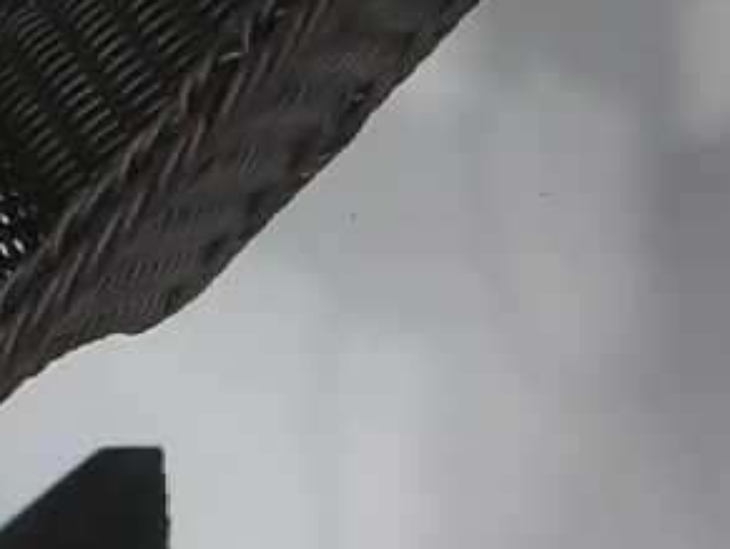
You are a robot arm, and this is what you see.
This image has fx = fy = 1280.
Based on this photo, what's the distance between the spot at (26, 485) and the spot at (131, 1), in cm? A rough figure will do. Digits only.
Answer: 14
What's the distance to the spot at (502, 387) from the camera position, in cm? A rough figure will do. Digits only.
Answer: 32
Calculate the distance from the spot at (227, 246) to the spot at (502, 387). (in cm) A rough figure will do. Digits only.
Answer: 9
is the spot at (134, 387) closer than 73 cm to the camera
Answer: yes
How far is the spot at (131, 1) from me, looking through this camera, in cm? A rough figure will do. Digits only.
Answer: 39
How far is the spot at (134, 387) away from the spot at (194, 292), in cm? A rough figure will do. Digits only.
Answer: 3
